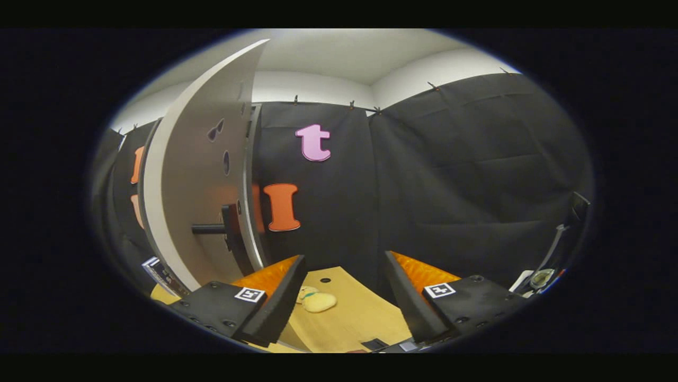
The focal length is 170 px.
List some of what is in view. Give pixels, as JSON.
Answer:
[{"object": "dark handle", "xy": [214, 229]}]

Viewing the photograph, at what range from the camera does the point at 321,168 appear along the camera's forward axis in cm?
97.5

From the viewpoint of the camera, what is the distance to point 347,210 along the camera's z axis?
3.394 feet

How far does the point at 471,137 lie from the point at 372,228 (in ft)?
2.797

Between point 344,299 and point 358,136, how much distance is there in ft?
3.591

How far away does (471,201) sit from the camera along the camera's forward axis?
67.1 cm

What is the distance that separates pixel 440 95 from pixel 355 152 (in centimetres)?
69.3

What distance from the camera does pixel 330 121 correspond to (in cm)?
100.8

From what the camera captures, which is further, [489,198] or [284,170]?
[284,170]

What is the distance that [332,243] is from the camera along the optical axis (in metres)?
1.003

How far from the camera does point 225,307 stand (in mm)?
54

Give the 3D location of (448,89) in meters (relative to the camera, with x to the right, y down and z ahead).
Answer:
(0.603, -0.705, 0.653)

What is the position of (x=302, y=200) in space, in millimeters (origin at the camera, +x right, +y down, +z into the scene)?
(-220, 18, 932)

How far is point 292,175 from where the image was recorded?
90.8 cm

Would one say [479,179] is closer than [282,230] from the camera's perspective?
Yes

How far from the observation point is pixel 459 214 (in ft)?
2.365

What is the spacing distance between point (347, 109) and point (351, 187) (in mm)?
633
